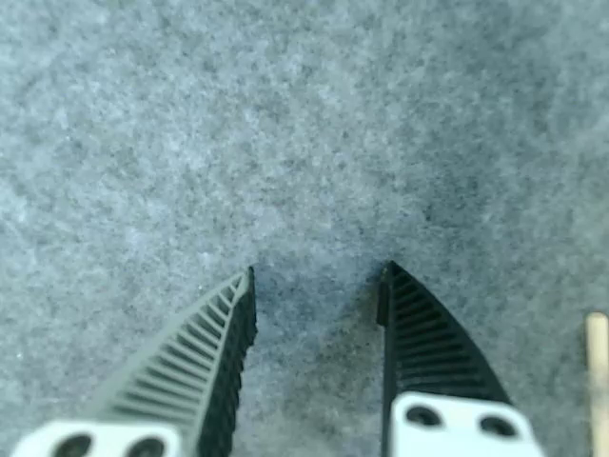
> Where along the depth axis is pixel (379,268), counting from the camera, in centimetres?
Roughly 12.7 centimetres.
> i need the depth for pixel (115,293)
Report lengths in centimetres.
Roughly 12.7 centimetres from the viewpoint.
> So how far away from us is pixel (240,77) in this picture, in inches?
4.4 inches or so.
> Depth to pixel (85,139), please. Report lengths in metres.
0.115 metres or so.
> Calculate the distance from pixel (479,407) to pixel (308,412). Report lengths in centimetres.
Roughly 7.7 centimetres.
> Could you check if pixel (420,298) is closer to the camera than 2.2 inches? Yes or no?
no
